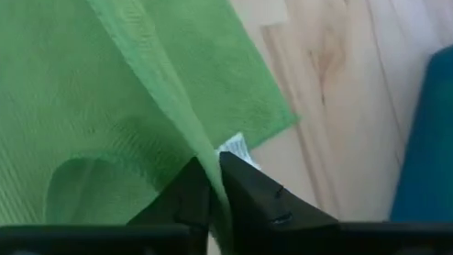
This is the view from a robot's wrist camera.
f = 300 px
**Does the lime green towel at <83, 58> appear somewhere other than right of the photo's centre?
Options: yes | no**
yes

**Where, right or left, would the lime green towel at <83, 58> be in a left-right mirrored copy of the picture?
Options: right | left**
right

